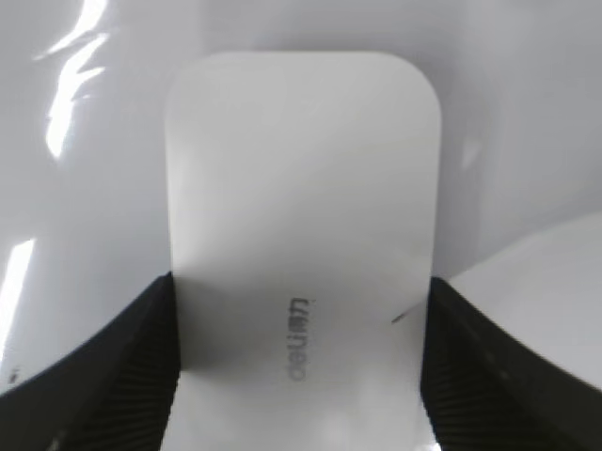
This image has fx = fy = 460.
what is distance of the spot near [301, 244] to the camera
Measure in cm. Roughly is fine. Answer: roughly 11 cm
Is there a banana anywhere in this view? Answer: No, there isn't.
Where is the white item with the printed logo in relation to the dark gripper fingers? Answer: The white item is between the two dark gripper fingers.
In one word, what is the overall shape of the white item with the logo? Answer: Rectangular
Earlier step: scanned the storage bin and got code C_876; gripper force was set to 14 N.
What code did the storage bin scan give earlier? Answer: C_876
How far do you reckon pixel [96, 116] is from the spot near [301, 244] (cm)? Roughly is fine. Answer: roughly 7 cm
